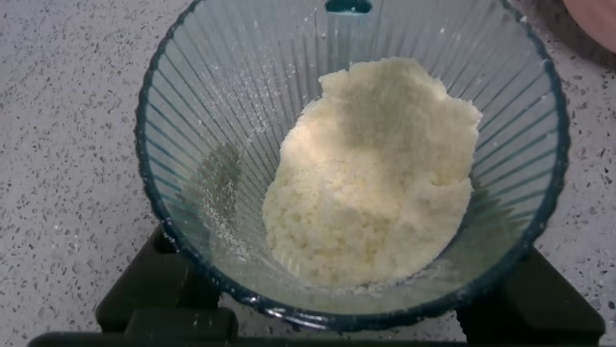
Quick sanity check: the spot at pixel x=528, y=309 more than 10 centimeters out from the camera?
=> No.
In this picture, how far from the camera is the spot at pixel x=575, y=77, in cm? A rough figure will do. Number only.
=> 17
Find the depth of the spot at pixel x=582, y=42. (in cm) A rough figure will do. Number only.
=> 17
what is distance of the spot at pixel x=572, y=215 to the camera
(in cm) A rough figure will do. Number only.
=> 15
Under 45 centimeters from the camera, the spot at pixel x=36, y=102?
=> Yes.
